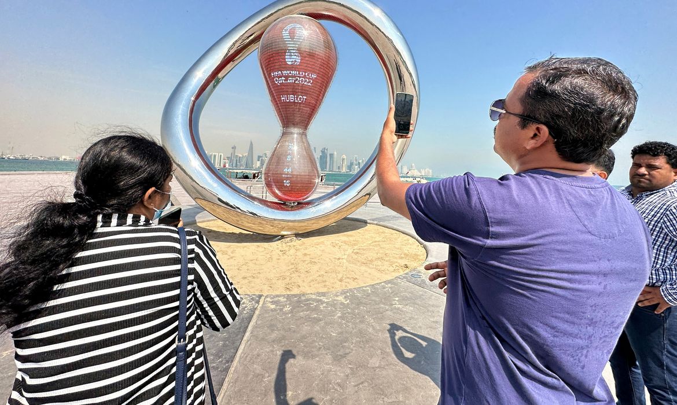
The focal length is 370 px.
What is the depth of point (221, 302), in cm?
91.1
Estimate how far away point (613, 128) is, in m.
0.752
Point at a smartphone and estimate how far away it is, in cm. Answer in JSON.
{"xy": [403, 112], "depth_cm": 109.0}
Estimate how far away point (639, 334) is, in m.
1.232
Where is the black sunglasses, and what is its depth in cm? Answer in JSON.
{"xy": [501, 110], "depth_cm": 86.7}
